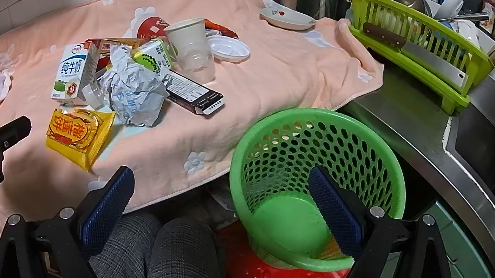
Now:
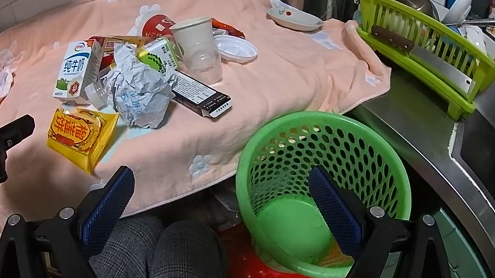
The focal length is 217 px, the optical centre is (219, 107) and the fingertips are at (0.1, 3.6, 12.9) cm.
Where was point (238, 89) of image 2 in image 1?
[230, 87]
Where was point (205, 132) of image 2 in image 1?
[198, 129]
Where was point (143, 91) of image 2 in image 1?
[138, 91]
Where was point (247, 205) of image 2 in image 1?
[242, 202]
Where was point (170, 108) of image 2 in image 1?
[165, 107]
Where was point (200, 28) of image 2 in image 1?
[193, 29]
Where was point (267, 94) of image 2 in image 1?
[259, 91]
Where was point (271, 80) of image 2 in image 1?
[264, 79]
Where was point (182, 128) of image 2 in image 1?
[176, 126]
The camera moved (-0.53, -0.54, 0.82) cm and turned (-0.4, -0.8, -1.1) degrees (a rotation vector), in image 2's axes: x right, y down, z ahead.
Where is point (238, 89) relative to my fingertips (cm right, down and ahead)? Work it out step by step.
In image 1: (230, 87)
Lens distortion: small
Without the rotation = (230, 87) rotated by (0.4, 0.8, 1.1) degrees = (233, 86)
Disparity in x = 233 - 238 = -5 px, too small to triangulate
Depth by eye ≈ 33.6 cm
Right of the camera = (x - centre x) × depth / focal length = (238 - 219) × 33.6 / 217 = 2.9 cm
Down from the camera = (y - centre y) × depth / focal length = (89 - 107) × 33.6 / 217 = -2.8 cm
Offset = (right, down, depth) - fingertips = (2.9, -2.8, 33.6) - (0.1, 3.6, 12.9) = (2.8, -6.4, 20.7) cm
Between the fingers? no
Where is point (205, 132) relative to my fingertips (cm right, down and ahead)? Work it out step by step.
In image 1: (198, 129)
Lens distortion: small
Without the rotation = (198, 129) rotated by (0.4, 0.8, 1.1) degrees = (201, 127)
Disparity in y = 127 - 132 = -5 px, too small to triangulate
Depth by eye ≈ 27.8 cm
Right of the camera = (x - centre x) × depth / focal length = (205 - 219) × 27.8 / 217 = -1.8 cm
Down from the camera = (y - centre y) × depth / focal length = (132 - 107) × 27.8 / 217 = 3.2 cm
Offset = (right, down, depth) - fingertips = (-1.8, 3.2, 27.8) - (0.1, 3.6, 12.9) = (-1.9, -0.4, 14.9) cm
Between the fingers? no
